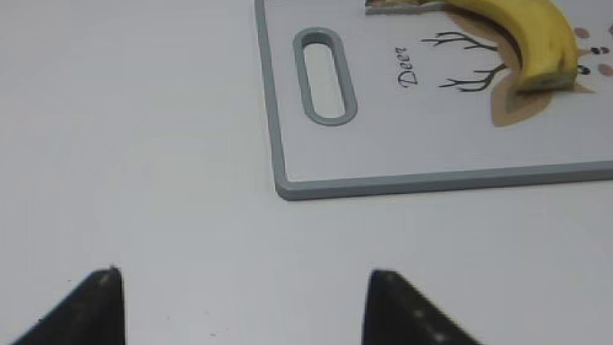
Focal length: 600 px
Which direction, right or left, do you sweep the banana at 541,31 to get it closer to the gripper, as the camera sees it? left
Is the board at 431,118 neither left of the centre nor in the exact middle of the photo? yes
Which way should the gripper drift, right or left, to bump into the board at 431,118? right
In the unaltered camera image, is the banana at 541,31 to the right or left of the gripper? right
